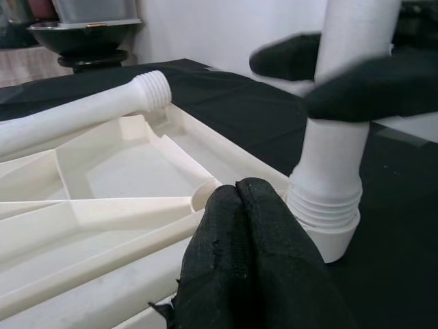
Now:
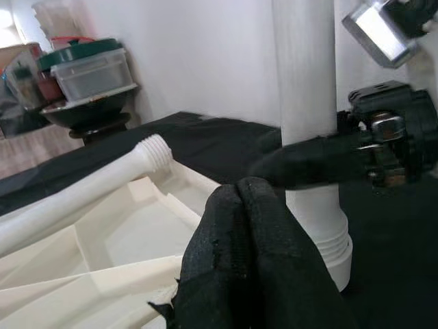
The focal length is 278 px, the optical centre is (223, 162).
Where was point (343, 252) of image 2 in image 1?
[347, 223]
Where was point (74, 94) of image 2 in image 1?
[70, 15]
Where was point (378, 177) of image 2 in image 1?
moved
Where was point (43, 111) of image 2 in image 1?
[31, 27]
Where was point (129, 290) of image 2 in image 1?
[110, 226]
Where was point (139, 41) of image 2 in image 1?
out of view
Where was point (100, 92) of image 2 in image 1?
[99, 20]
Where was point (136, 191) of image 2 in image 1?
[127, 128]
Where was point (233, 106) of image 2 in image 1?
[240, 63]
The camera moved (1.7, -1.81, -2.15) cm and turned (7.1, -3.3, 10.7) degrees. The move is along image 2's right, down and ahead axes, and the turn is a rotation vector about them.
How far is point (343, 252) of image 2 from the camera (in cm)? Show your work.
Same point in image 1: (347, 223)
Lens distortion: small
Corrected for the turn = (347, 223) rotated by (-7.1, 3.3, -10.7) degrees = (384, 235)
Disparity in x = 384 − 343 = 41 px
Pixels from centre = 384 − 223 = 161 px
Depth = (focal length × move right − pixels from centre × move ahead) / disparity = (278 × 1.7 − 161 × (-2.15)) / 41 = (472.6 − (-346.15)) / 41 = 818.75 / 41 = 20.0 cm
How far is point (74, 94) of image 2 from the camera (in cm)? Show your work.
Same point in image 1: (70, 15)
Lens distortion: small
Corrected for the turn = (70, 15) rotated by (-7.1, 3.3, -10.7) degrees = (77, 87)
Disparity in y = 87 − 94 = -7 px, too small to triangulate
Estimated depth ≈ 91.6 cm
